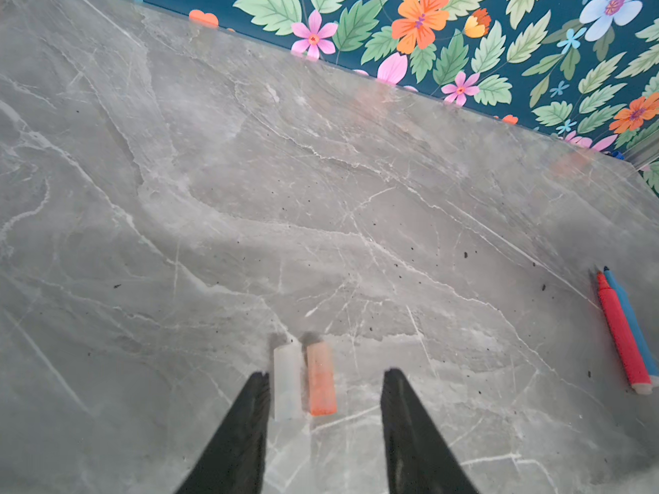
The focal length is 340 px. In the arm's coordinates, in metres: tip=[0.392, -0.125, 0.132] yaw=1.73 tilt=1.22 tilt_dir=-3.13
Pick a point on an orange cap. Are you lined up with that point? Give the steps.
Orange cap: at (320, 377)
Where the gripper would land, going straight down: (238, 451)
Gap right in the image ≈ 0.040 m
Gap up in the image ≈ 0.035 m
Image right, in the arm's axes = (cos(yaw), sin(yaw)) = (cos(1.73), sin(1.73)) = (-0.159, 0.987)
Image up, in the arm's axes = (-sin(yaw), cos(yaw)) = (-0.987, -0.159)
Move = gap right * image right + gap up * image up = 0.040 * (-0.159, 0.987) + 0.035 * (-0.987, -0.159) = (-0.041, 0.034) m
Goal = tip + move = (0.392, -0.125) + (-0.041, 0.034) = (0.351, -0.091) m
Length of the move = sqrt((-0.041)^2 + 0.034^2) = 0.053 m
Lined up (within 0.02 m)? 0.053 >= 0.02, so no
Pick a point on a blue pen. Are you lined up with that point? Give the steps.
Blue pen: at (635, 329)
Where the gripper would land, going straight down: (238, 451)
Gap right in the image ≈ 0.386 m
Gap up in the image ≈ 0.109 m
Image right, in the arm's axes = (cos(yaw), sin(yaw)) = (cos(1.73), sin(1.73)) = (-0.159, 0.987)
Image up, in the arm's axes = (-sin(yaw), cos(yaw)) = (-0.987, -0.159)
Move = gap right * image right + gap up * image up = 0.386 * (-0.159, 0.987) + 0.109 * (-0.987, -0.159) = (-0.169, 0.364) m
Goal = tip + move = (0.392, -0.125) + (-0.169, 0.364) = (0.223, 0.239) m
Length of the move = sqrt((-0.169)^2 + 0.364^2) = 0.401 m
Lined up (within 0.02 m)? 0.401 >= 0.02, so no
